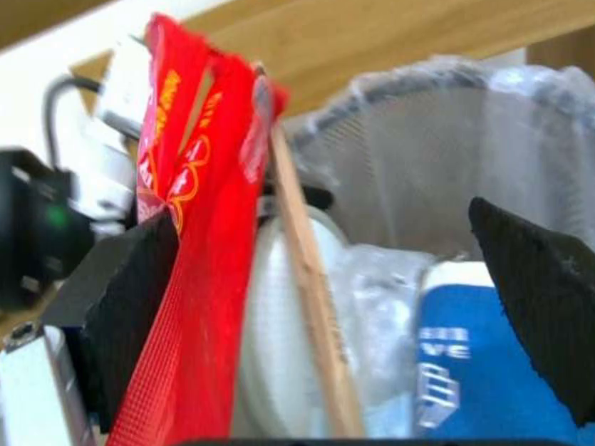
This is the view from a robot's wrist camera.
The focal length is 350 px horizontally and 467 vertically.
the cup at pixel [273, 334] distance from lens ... 17cm
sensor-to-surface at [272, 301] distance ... 17cm
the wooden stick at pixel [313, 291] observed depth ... 16cm
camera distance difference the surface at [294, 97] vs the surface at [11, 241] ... 14cm
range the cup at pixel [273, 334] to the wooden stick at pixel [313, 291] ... 3cm
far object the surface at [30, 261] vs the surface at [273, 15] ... the surface at [273, 15]
